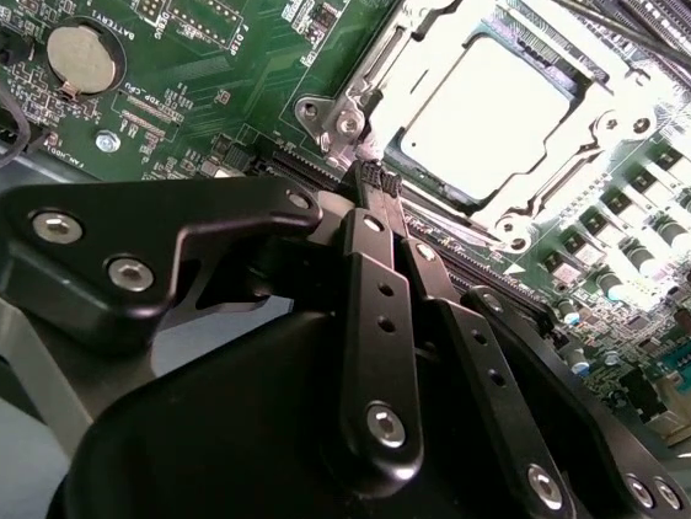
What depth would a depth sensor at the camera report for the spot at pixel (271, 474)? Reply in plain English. Around 0.061 meters.
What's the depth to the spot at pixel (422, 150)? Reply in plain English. Its depth is about 0.159 meters.
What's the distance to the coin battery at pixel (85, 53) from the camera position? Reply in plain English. Roughly 0.141 meters.
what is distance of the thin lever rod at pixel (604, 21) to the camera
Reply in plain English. Its depth is about 0.142 meters.
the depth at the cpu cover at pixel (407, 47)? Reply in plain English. It's roughly 0.142 meters from the lens.
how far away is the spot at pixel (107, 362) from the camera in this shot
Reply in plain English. The spot at pixel (107, 362) sits about 0.071 meters away.
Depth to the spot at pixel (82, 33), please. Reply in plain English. Looks like 0.138 meters.
